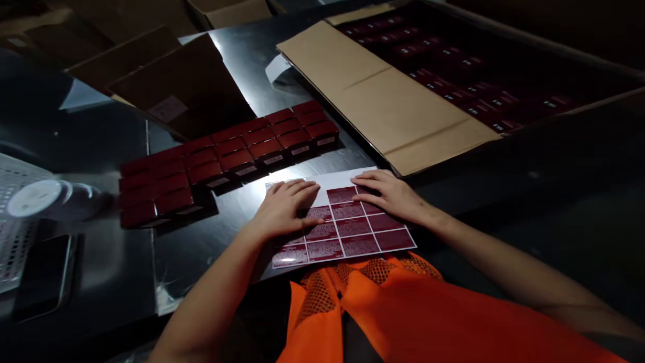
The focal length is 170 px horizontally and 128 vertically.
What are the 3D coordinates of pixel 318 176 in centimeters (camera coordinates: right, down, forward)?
(-1.0, -1.6, 36.0)

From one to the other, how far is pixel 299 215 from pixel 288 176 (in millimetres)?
115

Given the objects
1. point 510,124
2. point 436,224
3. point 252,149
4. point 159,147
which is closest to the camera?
point 436,224

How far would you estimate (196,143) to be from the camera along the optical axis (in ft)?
1.070

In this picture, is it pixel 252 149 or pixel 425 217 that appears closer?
pixel 425 217

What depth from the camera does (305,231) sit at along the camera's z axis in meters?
0.313

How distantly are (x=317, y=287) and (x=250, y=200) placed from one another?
24.5 cm

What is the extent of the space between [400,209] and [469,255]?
4.84 inches

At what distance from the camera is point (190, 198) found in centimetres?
27.9

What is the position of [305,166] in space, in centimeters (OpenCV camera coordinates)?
(-3.9, -4.5, 37.0)

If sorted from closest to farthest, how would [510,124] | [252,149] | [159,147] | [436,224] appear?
1. [436,224]
2. [252,149]
3. [510,124]
4. [159,147]

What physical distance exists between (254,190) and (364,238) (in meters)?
0.251

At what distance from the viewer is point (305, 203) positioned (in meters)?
0.314

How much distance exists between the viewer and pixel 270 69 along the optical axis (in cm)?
45.6

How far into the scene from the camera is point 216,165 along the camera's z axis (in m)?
0.302

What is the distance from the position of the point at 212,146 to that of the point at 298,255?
32.7cm

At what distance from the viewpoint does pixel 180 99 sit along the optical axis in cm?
29.0

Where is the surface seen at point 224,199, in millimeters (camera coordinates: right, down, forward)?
(-210, 51, 341)

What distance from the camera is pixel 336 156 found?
0.379 meters

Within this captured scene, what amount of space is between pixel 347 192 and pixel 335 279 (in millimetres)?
212

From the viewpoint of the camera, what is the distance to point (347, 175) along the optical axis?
35.6 cm
